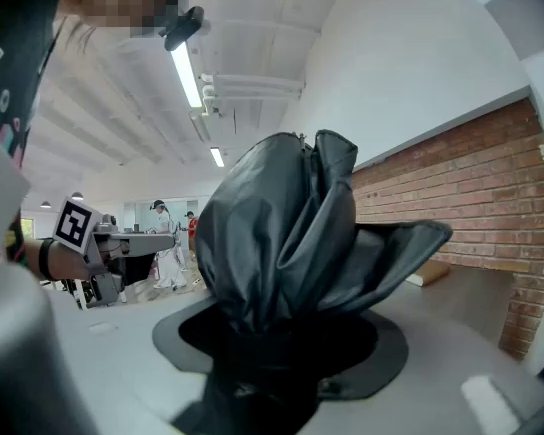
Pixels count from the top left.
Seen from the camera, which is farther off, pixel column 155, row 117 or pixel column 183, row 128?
pixel column 183, row 128
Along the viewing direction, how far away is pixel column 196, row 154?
4.22 metres
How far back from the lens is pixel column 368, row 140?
0.82 metres
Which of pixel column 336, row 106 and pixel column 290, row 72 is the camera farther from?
pixel column 290, row 72
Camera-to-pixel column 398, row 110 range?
0.55 metres
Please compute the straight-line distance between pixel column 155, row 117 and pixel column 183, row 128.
0.70 metres
